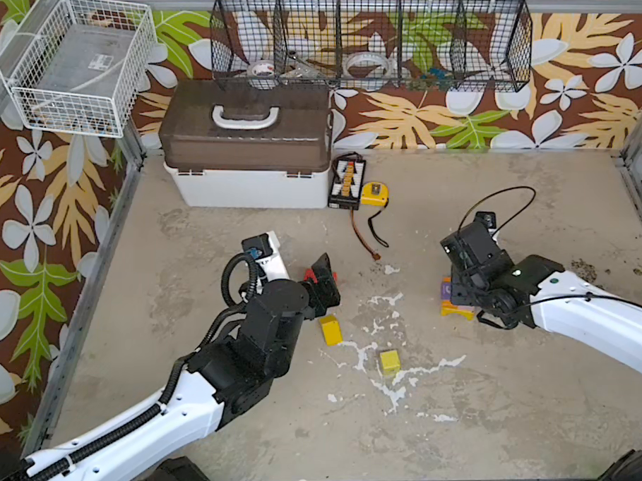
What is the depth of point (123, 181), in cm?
123.3
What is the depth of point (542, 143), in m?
1.264
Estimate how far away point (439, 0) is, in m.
0.932
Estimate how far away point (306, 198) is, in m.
1.108
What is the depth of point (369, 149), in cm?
126.6
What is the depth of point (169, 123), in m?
0.974
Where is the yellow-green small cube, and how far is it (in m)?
(390, 365), 0.887 m
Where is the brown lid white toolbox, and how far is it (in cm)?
(229, 145), 98.6 cm
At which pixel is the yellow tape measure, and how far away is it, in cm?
(374, 192), 112.8 cm
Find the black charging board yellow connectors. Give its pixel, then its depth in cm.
(349, 170), 117.1 cm
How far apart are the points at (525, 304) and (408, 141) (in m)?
0.702
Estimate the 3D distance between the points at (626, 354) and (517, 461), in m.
0.386
